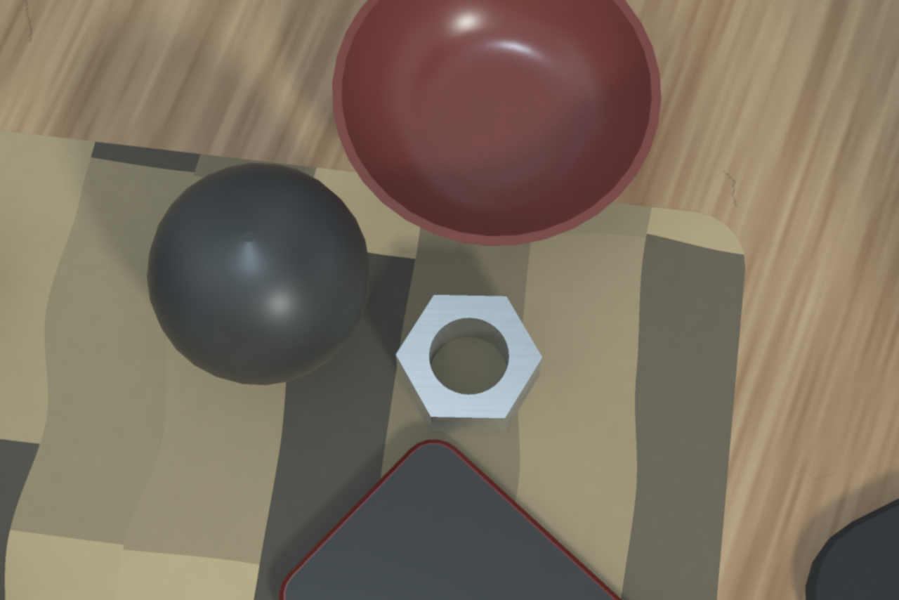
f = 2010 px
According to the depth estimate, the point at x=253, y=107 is 657mm from the camera.
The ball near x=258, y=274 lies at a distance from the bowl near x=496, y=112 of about 120mm.
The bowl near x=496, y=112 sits 652mm from the camera.
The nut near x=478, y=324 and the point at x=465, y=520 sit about 60mm from each other.
